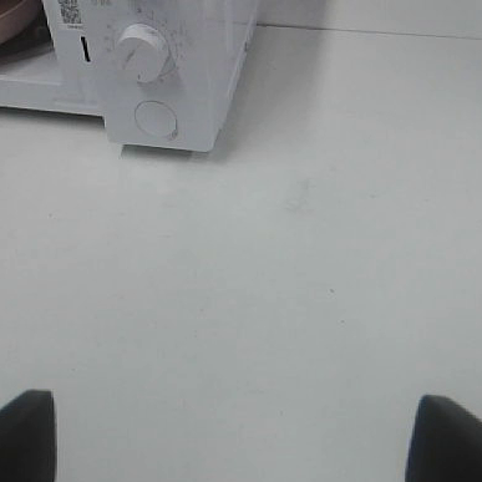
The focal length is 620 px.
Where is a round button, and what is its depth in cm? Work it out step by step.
Pixel: (141, 50)
Endpoints: (123, 71), (161, 33)
Apparent size = √((161 - 123)² + (71 - 33)²) = 54 px
True size ≈ 3.9 cm
Depth = focal length · true size / apparent size = 620 · 3.9 / 54 = 44.8 cm
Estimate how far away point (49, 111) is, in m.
0.592
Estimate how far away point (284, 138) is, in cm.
55.4
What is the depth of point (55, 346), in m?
0.421
